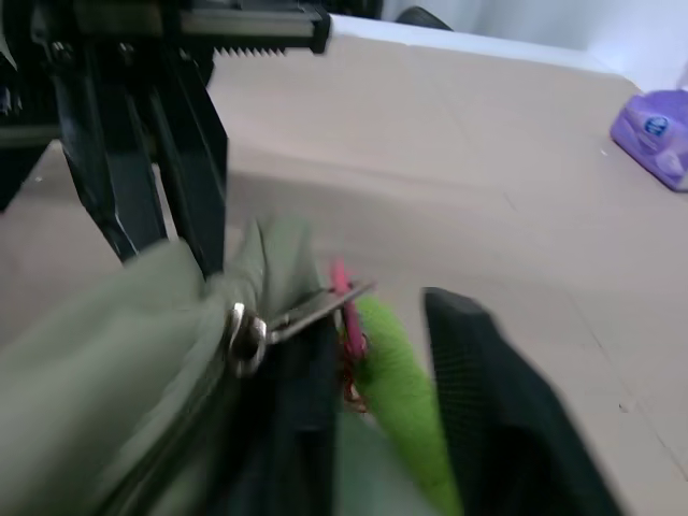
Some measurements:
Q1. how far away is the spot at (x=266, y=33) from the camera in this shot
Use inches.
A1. Estimated at 4.8 inches.

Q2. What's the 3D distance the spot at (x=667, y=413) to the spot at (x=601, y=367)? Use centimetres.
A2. Estimated: 4.0 centimetres.

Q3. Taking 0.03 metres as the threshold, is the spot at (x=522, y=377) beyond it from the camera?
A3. Yes.

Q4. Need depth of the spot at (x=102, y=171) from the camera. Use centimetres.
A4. It's 9.3 centimetres away.

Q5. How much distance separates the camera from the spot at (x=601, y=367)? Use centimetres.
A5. About 25.8 centimetres from the camera.

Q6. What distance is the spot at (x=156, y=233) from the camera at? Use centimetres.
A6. Close to 9.1 centimetres.

